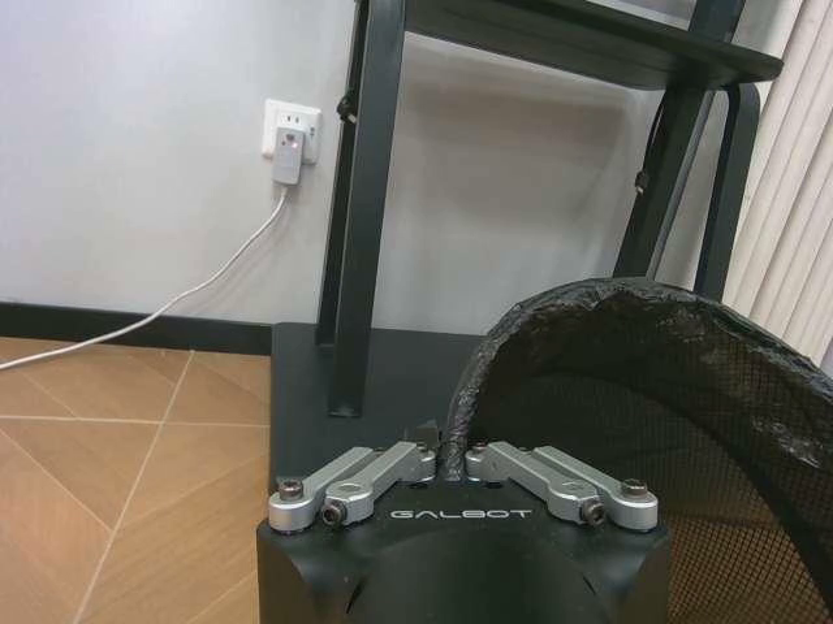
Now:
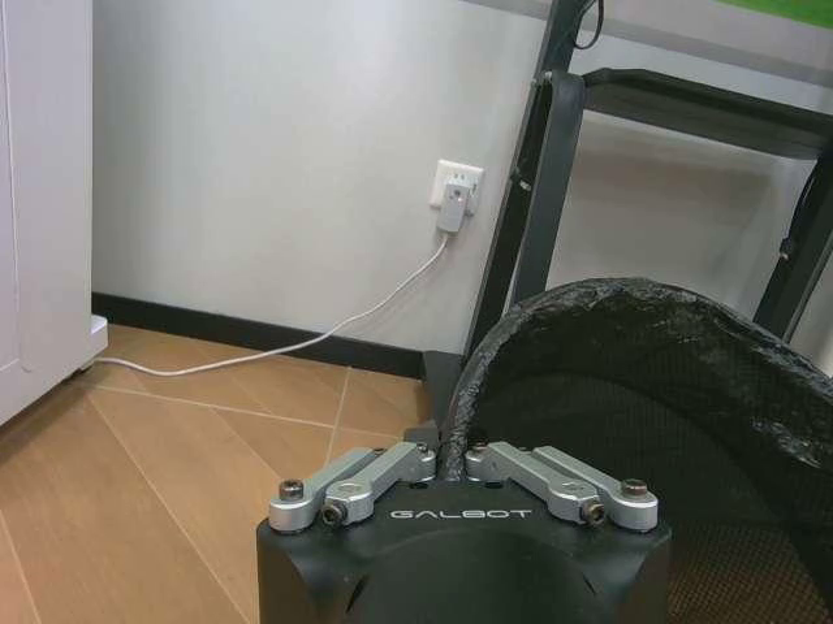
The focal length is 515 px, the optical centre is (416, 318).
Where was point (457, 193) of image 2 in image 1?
[290, 137]
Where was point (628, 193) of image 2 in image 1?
[482, 131]
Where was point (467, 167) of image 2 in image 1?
[301, 107]
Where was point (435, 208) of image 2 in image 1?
[268, 157]
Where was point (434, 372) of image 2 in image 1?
[286, 346]
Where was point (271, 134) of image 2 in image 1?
[43, 70]
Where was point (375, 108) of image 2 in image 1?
[178, 36]
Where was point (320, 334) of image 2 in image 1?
[147, 315]
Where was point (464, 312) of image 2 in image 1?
[318, 276]
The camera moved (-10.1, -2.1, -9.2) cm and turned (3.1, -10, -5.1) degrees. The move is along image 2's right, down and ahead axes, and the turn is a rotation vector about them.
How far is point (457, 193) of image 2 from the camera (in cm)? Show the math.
In image 1: (290, 137)
Lens distortion: small
Without the rotation = (290, 137) rotated by (-3.1, 10, 5.1) degrees = (398, 166)
Shift in x = 398 - 457 = -59 px
Pixels from centre = 398 - 416 = -18 px
Depth = (focal length * move right - pixels from centre * move ahead) / shift = (515 * (-10.1) - (-18) * (-9.2)) / (-59) = (-5201.5 - 165.6) / (-59) = -5367.1 / (-59) = 91.0 cm
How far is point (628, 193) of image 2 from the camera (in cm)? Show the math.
In image 1: (482, 131)
Lens distortion: small
Without the rotation = (482, 131) rotated by (-3.1, 10, 5.1) degrees = (590, 166)
Shift in x = 590 - 628 = -38 px
Pixels from centre = 590 - 416 = 174 px
Depth = (focal length * move right - pixels from centre * move ahead) / shift = (515 * (-10.1) - 174 * (-9.2)) / (-38) = (-5201.5 - (-1600.8)) / (-38) = -3600.7 / (-38) = 94.8 cm
